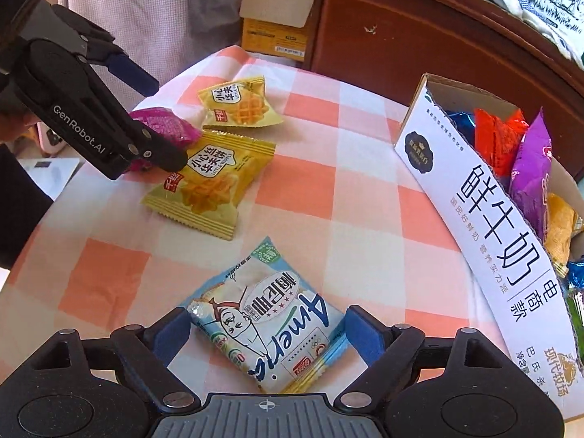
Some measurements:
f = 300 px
Any idea how wide the light blue snack packet is? Reply in plain English.
=> The light blue snack packet is roughly 66 mm across.
